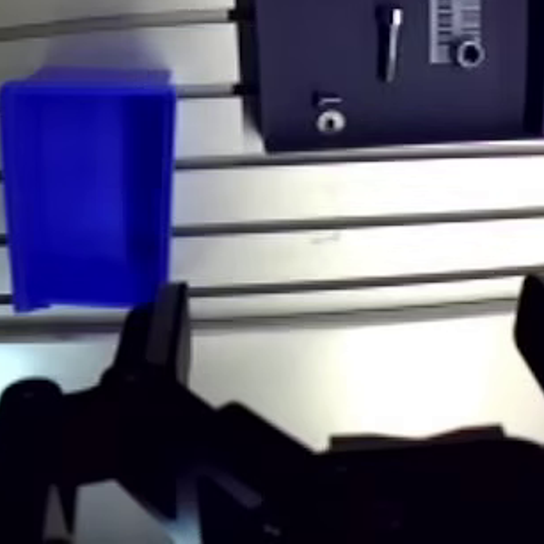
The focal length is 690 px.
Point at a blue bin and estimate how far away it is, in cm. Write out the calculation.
Position in the image: (86, 187)
Edges: (85, 50), (95, 306)
Apparent span = sqrt((95 - 85)^2 + (306 - 50)^2) = 256 px
Physical span: about 17.4 cm
Distance = focal length * physical span / apparent span = 690 * 17.4 / 256 = 46.9 cm
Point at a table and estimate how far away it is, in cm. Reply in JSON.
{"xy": [464, 232], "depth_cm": 49.2}
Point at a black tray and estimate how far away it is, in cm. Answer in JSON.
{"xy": [280, 52], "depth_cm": 43.1}
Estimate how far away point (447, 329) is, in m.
0.51
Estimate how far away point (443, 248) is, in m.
0.50
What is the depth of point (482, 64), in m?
0.44
